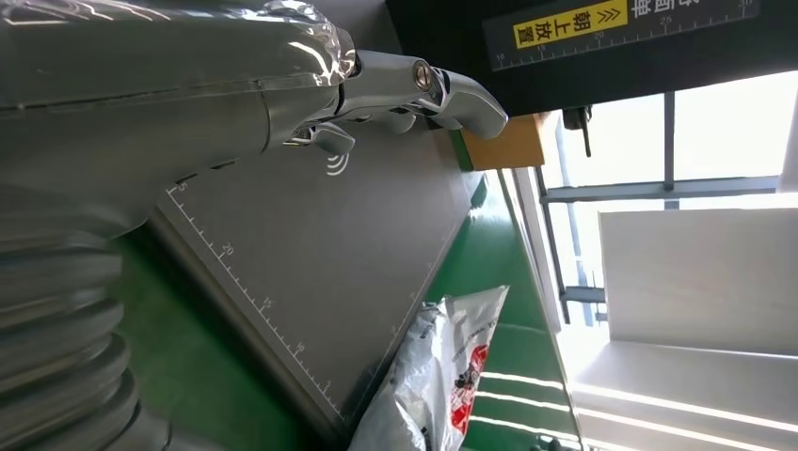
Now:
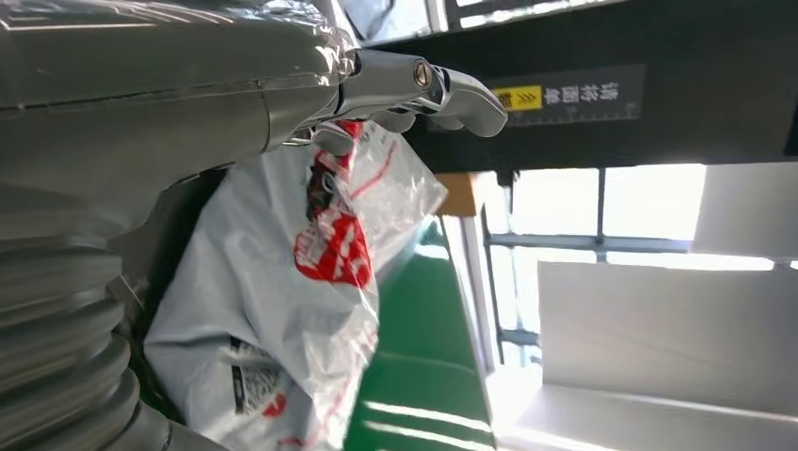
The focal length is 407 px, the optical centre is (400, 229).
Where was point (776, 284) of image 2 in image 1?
out of view
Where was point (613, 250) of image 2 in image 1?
[685, 196]
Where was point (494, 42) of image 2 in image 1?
out of view
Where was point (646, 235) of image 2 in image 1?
[722, 175]
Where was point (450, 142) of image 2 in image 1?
[517, 80]
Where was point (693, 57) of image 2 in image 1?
out of view
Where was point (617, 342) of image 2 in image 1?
[692, 293]
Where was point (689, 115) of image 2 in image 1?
out of view
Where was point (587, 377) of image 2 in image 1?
[660, 331]
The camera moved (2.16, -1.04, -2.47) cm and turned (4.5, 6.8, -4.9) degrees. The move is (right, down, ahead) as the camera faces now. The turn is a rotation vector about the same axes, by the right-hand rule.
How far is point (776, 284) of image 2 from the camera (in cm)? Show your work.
Match in image 1: out of view, so can't triangulate
Depth by eye ~ 226.4 cm
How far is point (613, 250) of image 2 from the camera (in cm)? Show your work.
Match in image 1: (685, 196)
Lens distortion: small
Without the rotation = (685, 196) rotated by (-4.5, -6.8, 4.9) degrees = (618, 250)
Shift in x = 618 - 613 = 5 px, too small to triangulate
Depth by eye ~ 278.2 cm
